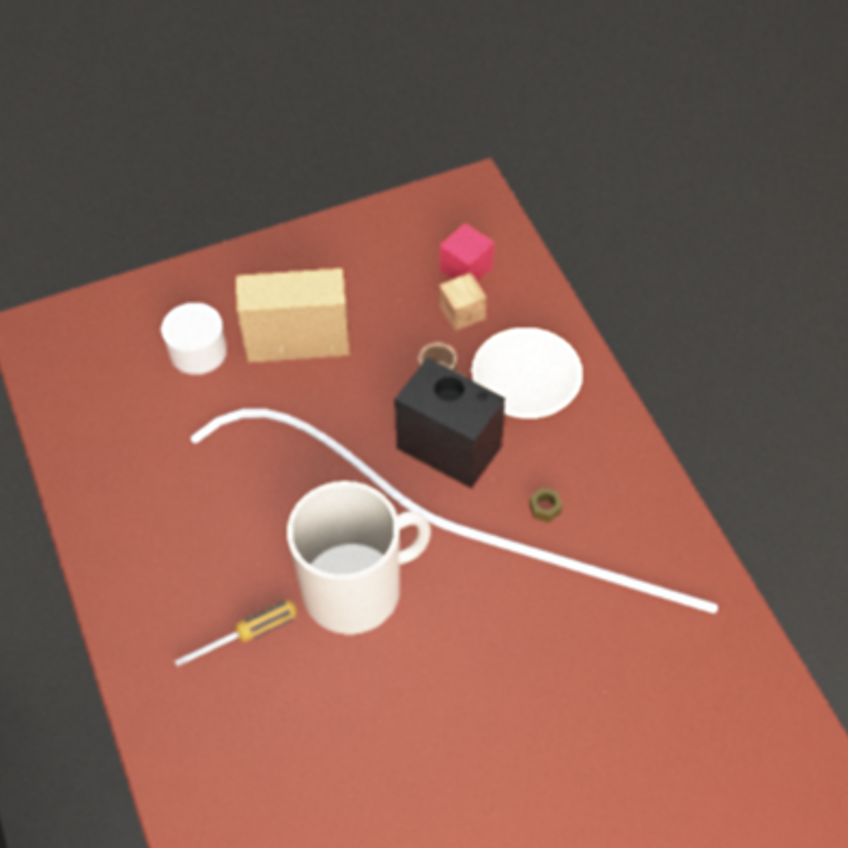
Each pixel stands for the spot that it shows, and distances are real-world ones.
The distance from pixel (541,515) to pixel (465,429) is 107 millimeters.
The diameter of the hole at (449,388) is 27 millimeters.
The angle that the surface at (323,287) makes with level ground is 0 degrees.
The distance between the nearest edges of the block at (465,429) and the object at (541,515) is 52 millimeters.
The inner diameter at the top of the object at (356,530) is 82 millimeters.
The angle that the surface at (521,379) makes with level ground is 0 degrees.
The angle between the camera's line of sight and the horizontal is 56 degrees.
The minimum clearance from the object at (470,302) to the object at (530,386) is 40 millimeters.
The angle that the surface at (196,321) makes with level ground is 0 degrees.
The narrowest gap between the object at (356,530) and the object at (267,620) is 9 millimeters.
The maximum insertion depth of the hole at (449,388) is 20 millimeters.
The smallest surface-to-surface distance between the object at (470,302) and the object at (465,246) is 7 millimeters.
